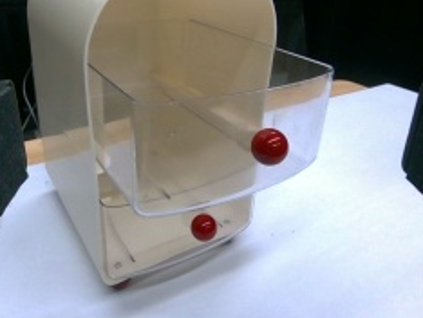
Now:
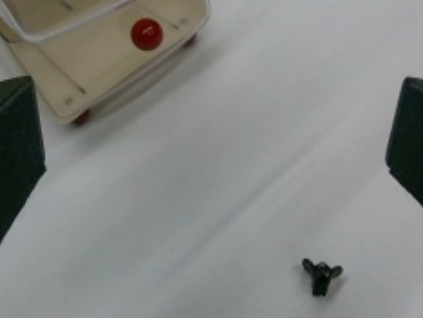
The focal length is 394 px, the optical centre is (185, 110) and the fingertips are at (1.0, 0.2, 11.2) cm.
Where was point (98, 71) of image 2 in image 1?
[150, 244]
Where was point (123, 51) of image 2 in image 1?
[174, 233]
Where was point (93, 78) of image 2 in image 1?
[143, 250]
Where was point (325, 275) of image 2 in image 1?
out of view
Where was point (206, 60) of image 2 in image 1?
[239, 260]
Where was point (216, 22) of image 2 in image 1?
[252, 229]
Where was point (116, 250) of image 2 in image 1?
out of view
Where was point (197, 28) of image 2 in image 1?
[239, 230]
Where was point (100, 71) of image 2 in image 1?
[151, 245]
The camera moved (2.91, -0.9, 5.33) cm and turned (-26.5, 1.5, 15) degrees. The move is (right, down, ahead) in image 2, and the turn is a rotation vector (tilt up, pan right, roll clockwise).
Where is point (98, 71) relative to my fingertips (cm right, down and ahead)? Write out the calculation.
Same point in image 1: (150, 244)
Lens distortion: small
Without the rotation = (150, 244) rotated by (26.5, -1.5, -15) degrees = (152, 64)
Disparity in x = 152 - 98 = 54 px
Pixels from centre = 152 - 185 = -33 px
Depth = (focal length * move right - pixels from centre * move ahead) / disparity = (394 * 2.91 - (-33) * 5.33) / 54 = (1146.54 - (-175.89)) / 54 = 1322.43 / 54 = 24.5 cm
Right of the camera = (x - centre x) * depth / focal length = (98 - 185) * 24.5 / 394 = -5.4 cm
Down from the camera = (y - centre y) * depth / focal length = (71 - 110) * 24.5 / 394 = -2.4 cm
From the fingertips = (right, down, depth) - fingertips = (-5.4, -2.4, 24.5) - (1.0, 0.2, 11.2) = (-6.4, -2.6, 13.3) cm
Is that point where the fingertips would close? no
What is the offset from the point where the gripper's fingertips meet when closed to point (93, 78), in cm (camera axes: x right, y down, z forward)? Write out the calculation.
Same point in image 1: (143, 250)
Lens distortion: small
Without the rotation = (143, 250) rotated by (26.5, -1.5, -15) degrees = (148, 71)
Disparity in x = 148 - 93 = 55 px
Pixels from centre = 148 - 185 = -37 px
Depth = (focal length * move right - pixels from centre * move ahead) / disparity = (394 * 2.91 - (-37) * 5.33) / 55 = (1146.54 - (-197.21)) / 55 = 1343.75 / 55 = 24.4 cm
Right of the camera = (x - centre x) * depth / focal length = (93 - 185) * 24.4 / 394 = -5.7 cm
Down from the camera = (y - centre y) * depth / focal length = (78 - 110) * 24.4 / 394 = -2.0 cm
From the fingertips = (right, down, depth) - fingertips = (-5.7, -2.0, 24.4) - (1.0, 0.2, 11.2) = (-6.7, -2.2, 13.2) cm
Is that point where the fingertips would close? no
